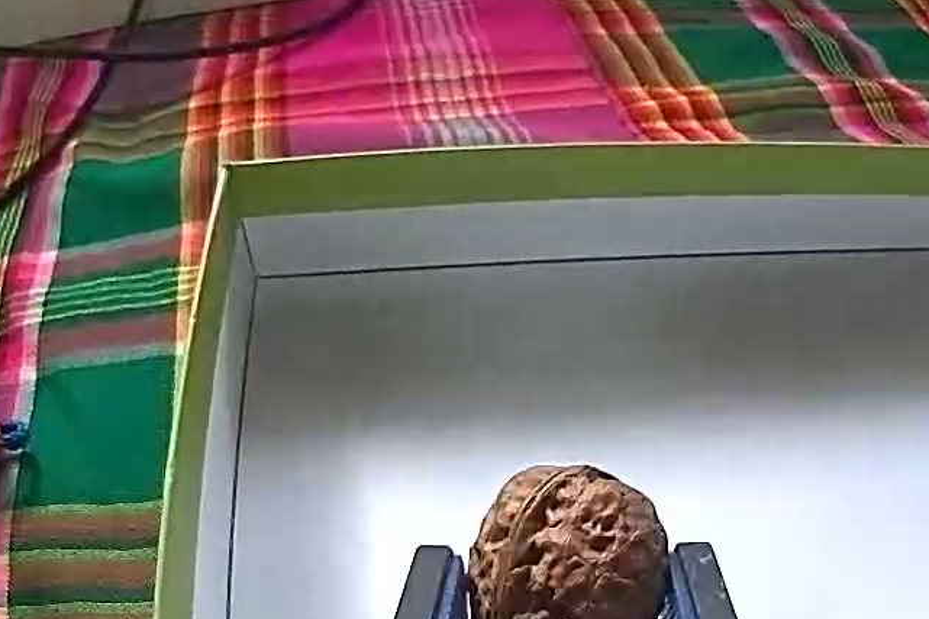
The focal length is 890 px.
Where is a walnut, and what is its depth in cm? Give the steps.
Position in the image: (573, 547)
Endpoints: (468, 575), (665, 575)
Size in the image = 665 - 468 = 197 px
Real size ~ 2.5 cm
Distance = focal length * real size / size in the image = 890 * 2.5 / 197 = 11.3 cm
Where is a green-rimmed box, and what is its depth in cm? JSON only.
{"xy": [806, 344], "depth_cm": 20.1}
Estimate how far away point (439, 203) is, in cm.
19.2
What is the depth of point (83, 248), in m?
0.209
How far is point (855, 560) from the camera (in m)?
0.168
